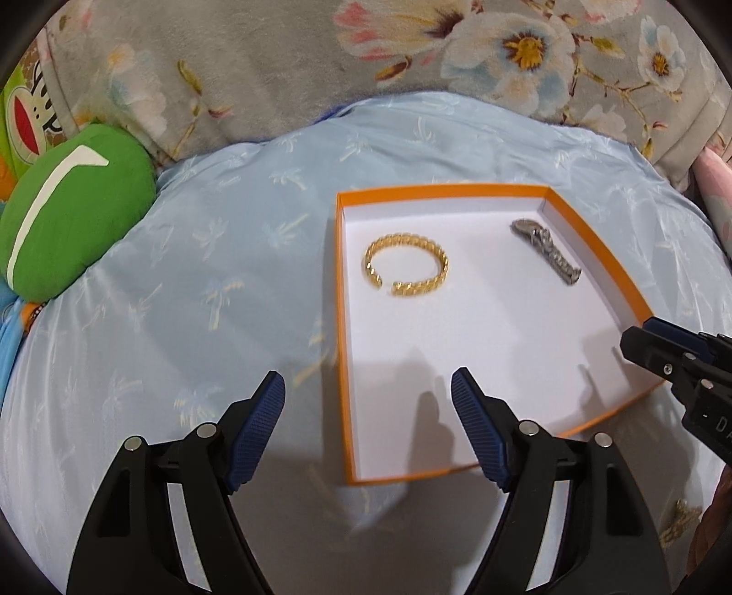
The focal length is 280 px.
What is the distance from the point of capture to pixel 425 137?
0.29 metres

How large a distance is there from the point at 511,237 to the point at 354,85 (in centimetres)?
30.0

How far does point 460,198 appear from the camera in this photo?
0.22 meters

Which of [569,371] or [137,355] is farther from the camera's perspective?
[137,355]

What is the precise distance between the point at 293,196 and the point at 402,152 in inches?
5.33

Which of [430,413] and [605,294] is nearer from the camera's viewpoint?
[430,413]

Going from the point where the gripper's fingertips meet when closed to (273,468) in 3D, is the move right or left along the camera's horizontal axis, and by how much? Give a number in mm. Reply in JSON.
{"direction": "left", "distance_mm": 46}

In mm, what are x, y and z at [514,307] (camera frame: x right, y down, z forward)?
(99, 7, 169)

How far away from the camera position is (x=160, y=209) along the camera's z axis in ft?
0.93

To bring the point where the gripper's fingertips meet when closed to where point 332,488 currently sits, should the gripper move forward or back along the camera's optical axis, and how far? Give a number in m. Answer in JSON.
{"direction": "back", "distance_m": 0.022}

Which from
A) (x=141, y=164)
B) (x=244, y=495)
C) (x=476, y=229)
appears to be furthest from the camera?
(x=141, y=164)

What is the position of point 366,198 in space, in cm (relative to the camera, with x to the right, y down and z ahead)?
(0.1, -8.1, 22.1)

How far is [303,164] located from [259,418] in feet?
0.96

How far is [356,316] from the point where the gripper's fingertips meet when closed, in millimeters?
48

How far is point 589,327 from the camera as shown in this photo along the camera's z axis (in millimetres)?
151

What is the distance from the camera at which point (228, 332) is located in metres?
0.17

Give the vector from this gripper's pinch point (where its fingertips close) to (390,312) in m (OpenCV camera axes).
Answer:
(0.015, -0.025, 0.043)

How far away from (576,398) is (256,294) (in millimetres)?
222

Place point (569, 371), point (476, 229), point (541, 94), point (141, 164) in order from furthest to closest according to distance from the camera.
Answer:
point (141, 164) > point (541, 94) > point (476, 229) > point (569, 371)

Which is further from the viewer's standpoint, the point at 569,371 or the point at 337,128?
the point at 337,128

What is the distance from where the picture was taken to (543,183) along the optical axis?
10.19 inches

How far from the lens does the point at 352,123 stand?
0.33 m

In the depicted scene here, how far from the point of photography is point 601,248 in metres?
0.16

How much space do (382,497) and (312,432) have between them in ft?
0.16

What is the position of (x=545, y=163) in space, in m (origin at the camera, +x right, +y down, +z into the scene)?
(0.218, -0.162, 0.261)

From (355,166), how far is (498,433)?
29.2cm

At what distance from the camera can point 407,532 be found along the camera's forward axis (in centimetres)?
9.2
